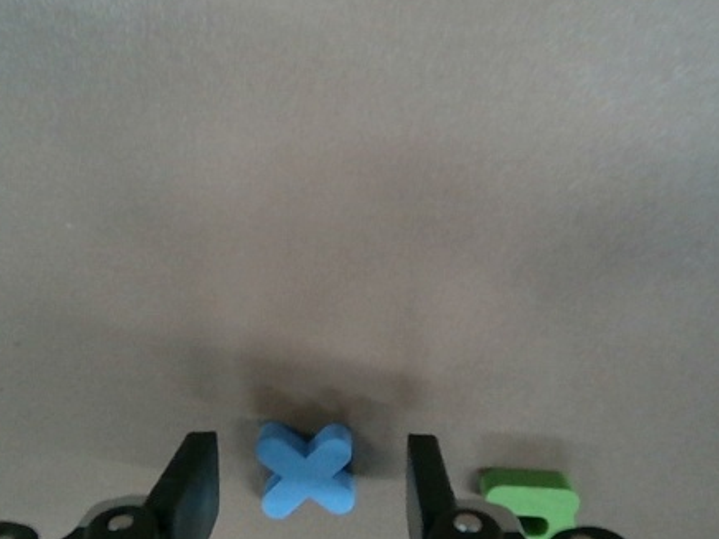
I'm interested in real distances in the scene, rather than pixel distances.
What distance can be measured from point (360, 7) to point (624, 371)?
108 millimetres

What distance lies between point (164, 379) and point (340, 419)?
4.6 centimetres

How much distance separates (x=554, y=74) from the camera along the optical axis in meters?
0.140

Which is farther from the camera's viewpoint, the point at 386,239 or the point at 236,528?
the point at 236,528

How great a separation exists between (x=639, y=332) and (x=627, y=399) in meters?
0.018

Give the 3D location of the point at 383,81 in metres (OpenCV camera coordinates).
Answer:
(0.005, -0.042, 0.141)

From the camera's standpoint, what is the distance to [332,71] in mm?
141

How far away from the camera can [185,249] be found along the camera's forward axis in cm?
15.3

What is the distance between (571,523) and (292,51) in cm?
13.5

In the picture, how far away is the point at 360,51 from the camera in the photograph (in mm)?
139

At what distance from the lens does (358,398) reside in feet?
0.539

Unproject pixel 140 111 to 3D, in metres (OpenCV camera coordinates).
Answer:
(-0.050, -0.036, 0.144)

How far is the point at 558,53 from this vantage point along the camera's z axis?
0.455 feet

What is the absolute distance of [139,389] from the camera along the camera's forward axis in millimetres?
164

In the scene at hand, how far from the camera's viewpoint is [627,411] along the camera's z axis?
164mm

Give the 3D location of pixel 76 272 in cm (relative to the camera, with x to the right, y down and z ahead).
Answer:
(-6.9, 0.1, 15.5)

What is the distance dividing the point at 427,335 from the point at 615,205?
0.176 ft

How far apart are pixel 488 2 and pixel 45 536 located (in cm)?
18.1

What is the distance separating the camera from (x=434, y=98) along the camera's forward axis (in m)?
0.142

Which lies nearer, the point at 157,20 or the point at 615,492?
the point at 157,20
